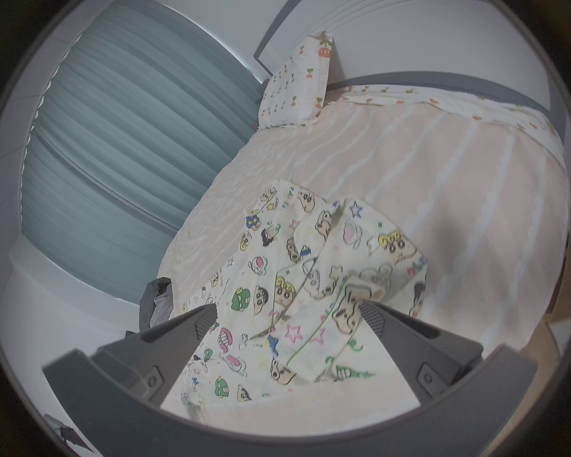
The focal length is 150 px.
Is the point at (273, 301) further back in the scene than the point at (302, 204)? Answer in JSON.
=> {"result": false}
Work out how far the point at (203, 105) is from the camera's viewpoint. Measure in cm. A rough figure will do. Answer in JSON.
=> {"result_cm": 102}
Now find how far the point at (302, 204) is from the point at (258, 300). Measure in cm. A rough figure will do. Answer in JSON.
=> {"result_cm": 20}
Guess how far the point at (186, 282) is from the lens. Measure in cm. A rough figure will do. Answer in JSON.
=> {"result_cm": 56}
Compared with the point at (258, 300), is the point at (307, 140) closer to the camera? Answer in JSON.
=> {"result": false}
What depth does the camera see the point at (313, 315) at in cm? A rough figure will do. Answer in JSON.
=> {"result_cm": 17}
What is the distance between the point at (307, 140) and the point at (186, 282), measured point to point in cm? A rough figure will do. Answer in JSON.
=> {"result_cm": 71}
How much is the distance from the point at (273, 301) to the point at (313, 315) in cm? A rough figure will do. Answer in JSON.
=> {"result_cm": 9}
